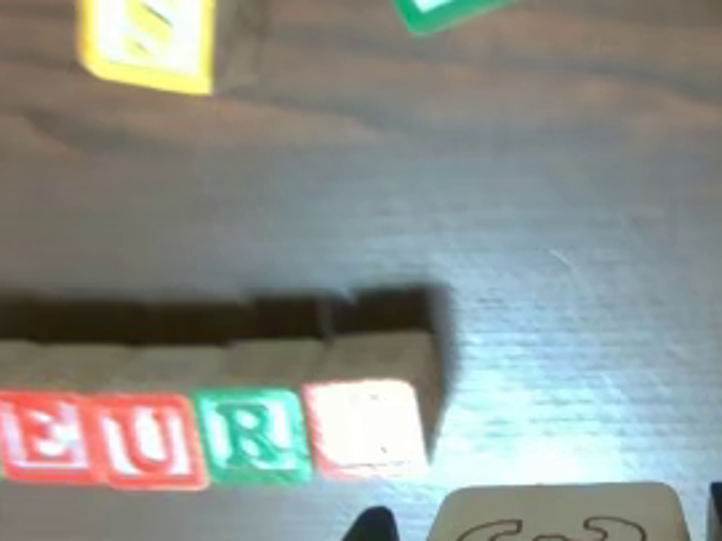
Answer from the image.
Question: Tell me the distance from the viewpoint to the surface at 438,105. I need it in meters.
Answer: 0.231 metres

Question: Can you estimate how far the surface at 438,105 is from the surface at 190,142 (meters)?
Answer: 0.071 metres

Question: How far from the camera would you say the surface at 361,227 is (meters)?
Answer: 0.250 metres

